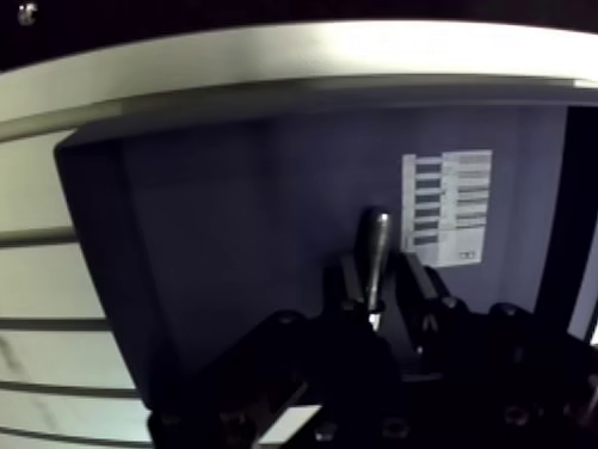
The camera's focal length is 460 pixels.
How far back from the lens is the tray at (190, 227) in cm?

The tray at (190, 227) sits 17 cm from the camera.

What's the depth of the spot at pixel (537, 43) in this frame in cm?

The photo places the spot at pixel (537, 43) at a depth of 15 cm.

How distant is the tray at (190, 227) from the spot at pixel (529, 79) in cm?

The 3D distance between the spot at pixel (529, 79) and the tray at (190, 227) comes to 14 cm.

